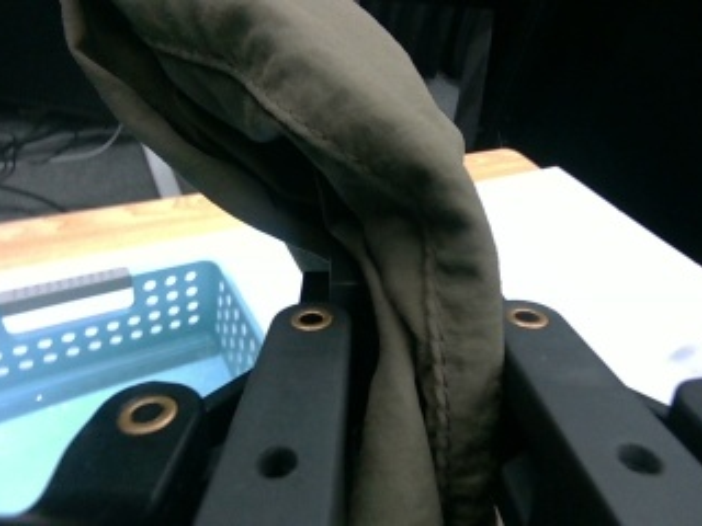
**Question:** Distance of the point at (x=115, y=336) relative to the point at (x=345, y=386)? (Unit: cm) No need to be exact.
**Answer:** About 35 cm

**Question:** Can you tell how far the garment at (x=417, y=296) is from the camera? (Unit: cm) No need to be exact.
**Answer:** About 7 cm

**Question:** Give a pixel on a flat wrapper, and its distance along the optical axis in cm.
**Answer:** Flat wrapper not visible

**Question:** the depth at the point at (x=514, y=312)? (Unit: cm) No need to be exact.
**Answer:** About 8 cm

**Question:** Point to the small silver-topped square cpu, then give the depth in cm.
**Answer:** Can't see any small silver-topped square cpu

